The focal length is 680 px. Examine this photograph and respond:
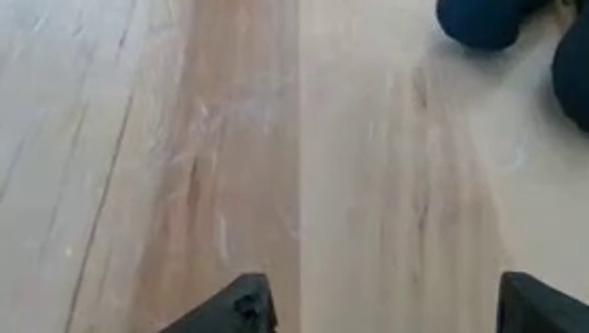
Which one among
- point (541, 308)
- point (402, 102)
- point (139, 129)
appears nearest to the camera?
point (541, 308)

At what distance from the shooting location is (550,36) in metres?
0.208

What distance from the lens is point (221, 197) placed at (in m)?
0.139

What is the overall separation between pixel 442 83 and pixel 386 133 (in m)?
0.030

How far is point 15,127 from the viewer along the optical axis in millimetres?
144

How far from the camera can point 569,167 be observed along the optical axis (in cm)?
16.3

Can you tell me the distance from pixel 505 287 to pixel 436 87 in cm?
8.6

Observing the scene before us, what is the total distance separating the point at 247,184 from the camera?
143mm

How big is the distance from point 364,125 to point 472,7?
49 mm

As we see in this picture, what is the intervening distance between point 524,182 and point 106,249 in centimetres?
9.4

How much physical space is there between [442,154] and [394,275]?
0.040 m

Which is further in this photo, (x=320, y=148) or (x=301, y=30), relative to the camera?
(x=301, y=30)

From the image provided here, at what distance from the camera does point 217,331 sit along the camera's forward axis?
0.269ft

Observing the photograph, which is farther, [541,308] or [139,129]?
[139,129]

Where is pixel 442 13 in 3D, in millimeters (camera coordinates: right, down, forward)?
(41, -42, 187)

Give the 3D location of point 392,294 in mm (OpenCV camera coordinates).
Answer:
(19, 24, 128)

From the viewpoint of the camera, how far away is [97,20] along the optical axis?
176 mm

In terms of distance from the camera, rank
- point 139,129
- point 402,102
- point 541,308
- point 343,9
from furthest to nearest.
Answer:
point 343,9, point 402,102, point 139,129, point 541,308

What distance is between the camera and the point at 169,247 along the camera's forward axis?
5.03 inches

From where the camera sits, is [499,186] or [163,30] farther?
[163,30]

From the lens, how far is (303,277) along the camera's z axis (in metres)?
0.127

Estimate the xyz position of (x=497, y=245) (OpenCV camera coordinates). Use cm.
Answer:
(4.3, 1.7, 14.1)
